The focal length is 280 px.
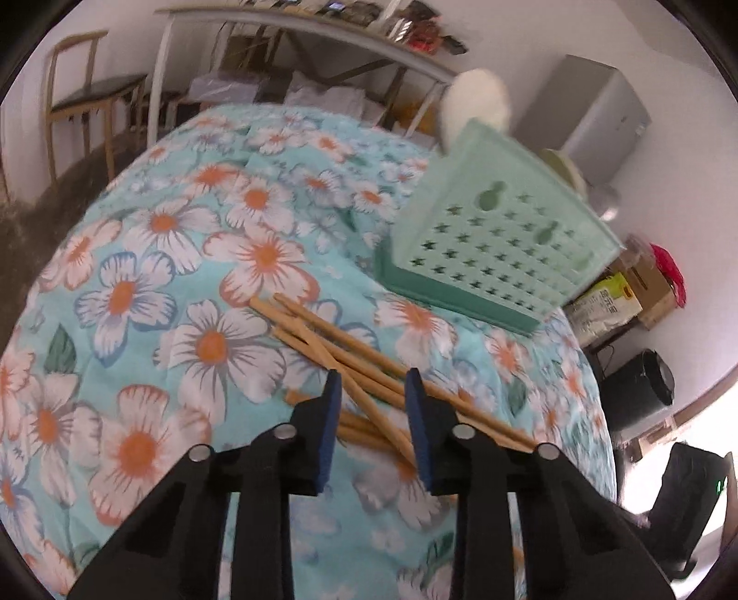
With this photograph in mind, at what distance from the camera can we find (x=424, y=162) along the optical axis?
385 mm

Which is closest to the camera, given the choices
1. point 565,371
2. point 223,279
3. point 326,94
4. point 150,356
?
point 150,356

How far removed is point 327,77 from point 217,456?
1.983m

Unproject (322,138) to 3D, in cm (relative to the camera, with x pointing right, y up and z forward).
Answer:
(-5.8, 21.4, 30.3)

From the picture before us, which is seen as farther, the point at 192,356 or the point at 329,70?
the point at 329,70

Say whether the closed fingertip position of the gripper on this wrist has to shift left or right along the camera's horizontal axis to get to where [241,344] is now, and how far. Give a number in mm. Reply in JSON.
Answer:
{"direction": "left", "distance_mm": 66}

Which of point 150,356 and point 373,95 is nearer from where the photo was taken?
point 150,356

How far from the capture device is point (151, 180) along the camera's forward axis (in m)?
0.174

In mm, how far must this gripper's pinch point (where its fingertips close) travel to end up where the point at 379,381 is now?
28

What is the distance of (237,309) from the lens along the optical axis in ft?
0.482

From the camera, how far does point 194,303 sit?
13.5cm

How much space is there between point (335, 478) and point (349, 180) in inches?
10.62

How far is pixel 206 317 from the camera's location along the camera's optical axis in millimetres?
134

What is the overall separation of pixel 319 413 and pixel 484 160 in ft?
0.520

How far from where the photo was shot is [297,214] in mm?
204

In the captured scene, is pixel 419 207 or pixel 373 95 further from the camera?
pixel 373 95

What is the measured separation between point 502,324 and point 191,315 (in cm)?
25.6

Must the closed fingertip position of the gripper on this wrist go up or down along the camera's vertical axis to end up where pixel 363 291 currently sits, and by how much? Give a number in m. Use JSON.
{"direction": "up", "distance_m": 0.048}

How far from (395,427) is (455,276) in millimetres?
128

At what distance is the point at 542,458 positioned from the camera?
6.1 centimetres

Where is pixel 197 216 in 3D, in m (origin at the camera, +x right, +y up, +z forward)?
(-0.114, 0.063, 0.157)

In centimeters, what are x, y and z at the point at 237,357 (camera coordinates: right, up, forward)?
(-6.6, -2.3, 13.1)

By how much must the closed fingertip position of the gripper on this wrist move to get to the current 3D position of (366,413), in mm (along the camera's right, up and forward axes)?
(-1, -19, 12)

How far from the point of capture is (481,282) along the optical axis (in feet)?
0.720

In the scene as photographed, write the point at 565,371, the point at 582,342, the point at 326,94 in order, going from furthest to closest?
1. the point at 582,342
2. the point at 326,94
3. the point at 565,371

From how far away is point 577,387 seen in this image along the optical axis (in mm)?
261

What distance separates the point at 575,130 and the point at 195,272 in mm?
2121
